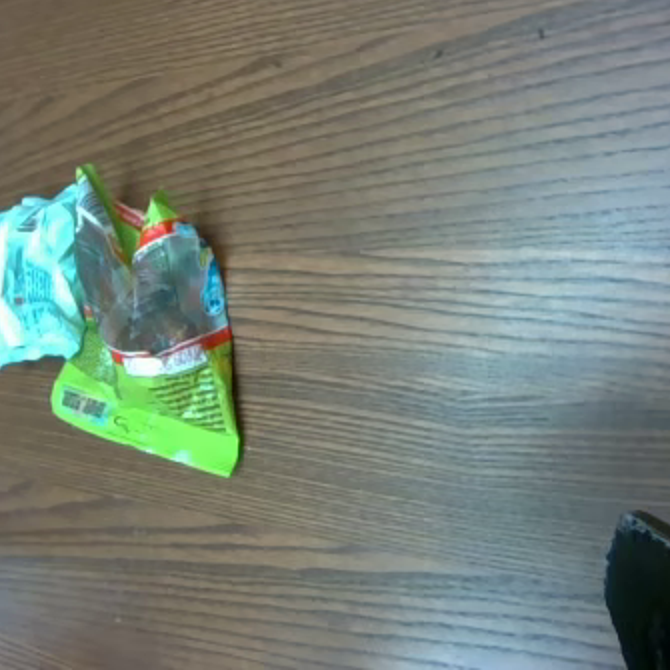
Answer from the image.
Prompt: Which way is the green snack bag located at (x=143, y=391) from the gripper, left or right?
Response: left

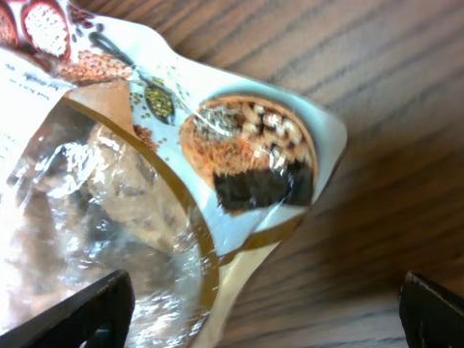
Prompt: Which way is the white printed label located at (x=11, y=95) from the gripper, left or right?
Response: left

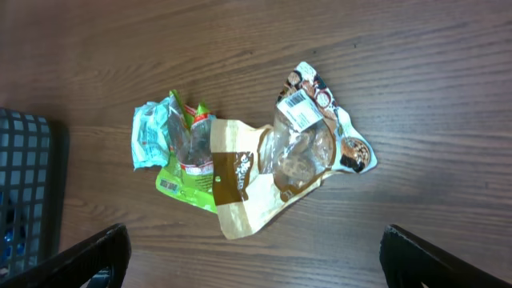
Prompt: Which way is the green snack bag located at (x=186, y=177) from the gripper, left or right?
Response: left

